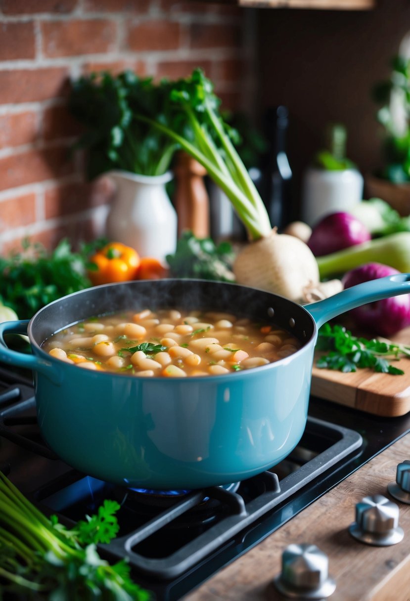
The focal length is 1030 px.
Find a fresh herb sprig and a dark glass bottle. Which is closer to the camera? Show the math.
Fresh herb sprig: at (357, 352), depth ~ 112.7 cm
Dark glass bottle: at (277, 167), depth ~ 154.5 cm
Compare the depths: 112.7 < 154.5
Closer to the camera: fresh herb sprig
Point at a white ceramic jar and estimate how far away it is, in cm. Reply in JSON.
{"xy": [143, 214], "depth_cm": 138.3}
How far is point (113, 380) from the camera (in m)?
0.86
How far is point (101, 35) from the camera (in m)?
1.38
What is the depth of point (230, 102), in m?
1.65
